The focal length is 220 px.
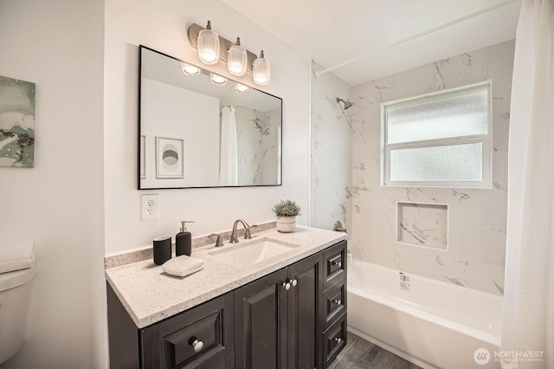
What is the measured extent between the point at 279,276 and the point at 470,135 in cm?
228

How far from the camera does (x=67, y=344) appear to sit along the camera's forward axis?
45.9 inches

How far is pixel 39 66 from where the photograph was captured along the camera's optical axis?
42.9 inches

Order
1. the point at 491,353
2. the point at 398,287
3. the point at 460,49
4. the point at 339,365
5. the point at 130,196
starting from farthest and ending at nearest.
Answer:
1. the point at 398,287
2. the point at 460,49
3. the point at 339,365
4. the point at 491,353
5. the point at 130,196

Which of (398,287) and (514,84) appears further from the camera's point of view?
(398,287)

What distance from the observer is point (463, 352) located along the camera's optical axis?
1411 millimetres

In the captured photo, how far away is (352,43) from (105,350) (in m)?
2.66

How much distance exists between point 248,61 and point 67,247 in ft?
5.13

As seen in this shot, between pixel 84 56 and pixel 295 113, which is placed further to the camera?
pixel 295 113

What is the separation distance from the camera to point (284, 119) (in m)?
1.90

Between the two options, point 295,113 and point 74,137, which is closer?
point 74,137

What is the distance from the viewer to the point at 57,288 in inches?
45.2

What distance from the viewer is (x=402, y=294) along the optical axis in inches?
92.0

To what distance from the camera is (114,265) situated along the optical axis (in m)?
1.02

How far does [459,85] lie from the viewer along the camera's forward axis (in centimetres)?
211

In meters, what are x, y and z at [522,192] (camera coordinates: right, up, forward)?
(1.35, -0.05, 1.22)

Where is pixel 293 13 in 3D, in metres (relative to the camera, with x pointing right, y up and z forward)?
(0.12, 1.21, 1.58)

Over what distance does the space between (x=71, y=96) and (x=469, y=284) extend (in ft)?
10.9

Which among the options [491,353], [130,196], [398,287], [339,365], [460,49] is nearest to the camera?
[130,196]

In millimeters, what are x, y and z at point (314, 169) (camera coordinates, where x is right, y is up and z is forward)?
(380, 153, 2242)

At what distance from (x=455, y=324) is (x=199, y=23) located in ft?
8.37

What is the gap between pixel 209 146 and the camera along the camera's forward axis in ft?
4.52

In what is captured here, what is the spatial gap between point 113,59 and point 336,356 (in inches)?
86.1
